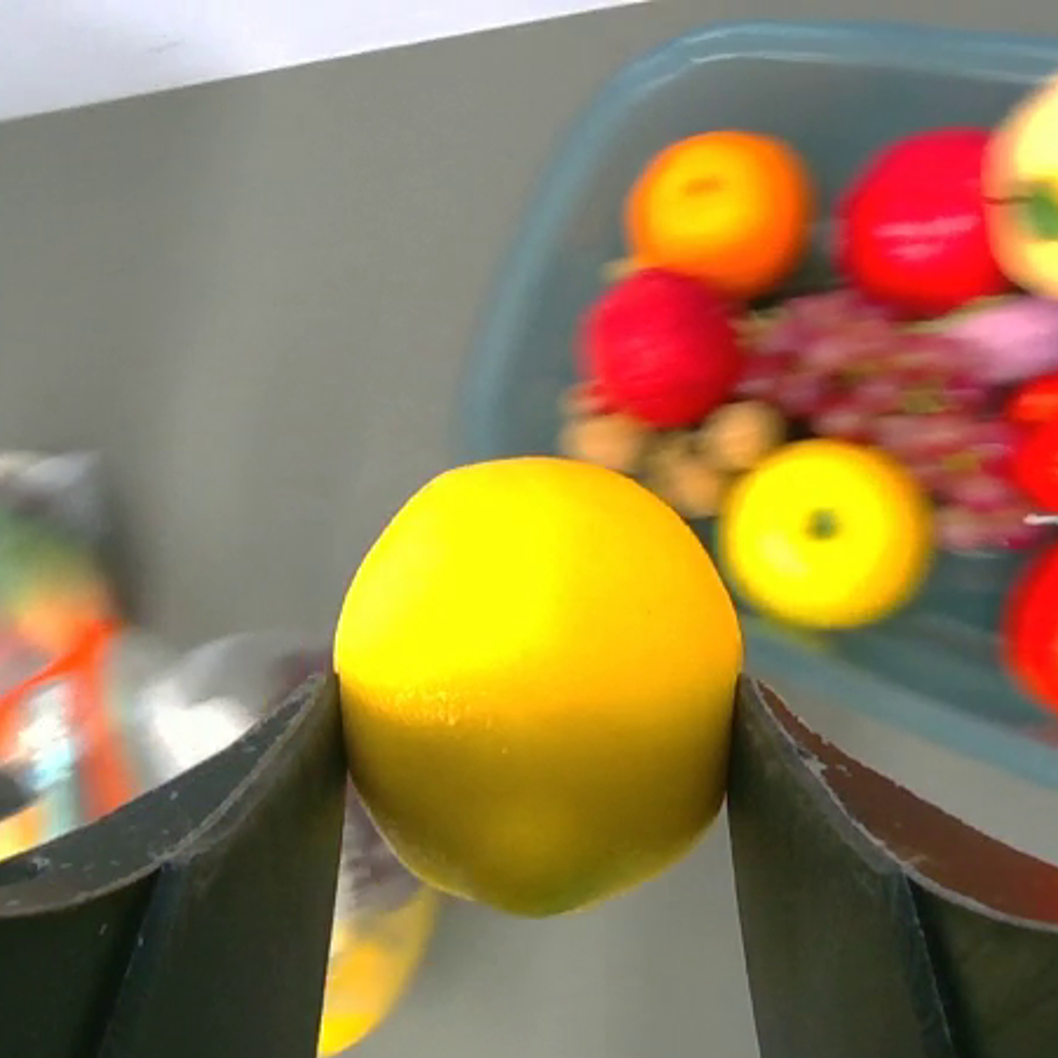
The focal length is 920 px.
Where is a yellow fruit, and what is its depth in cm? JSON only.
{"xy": [538, 634], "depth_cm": 12.2}
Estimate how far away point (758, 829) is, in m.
0.116
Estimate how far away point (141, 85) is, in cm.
66.9
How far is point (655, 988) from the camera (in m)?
0.423
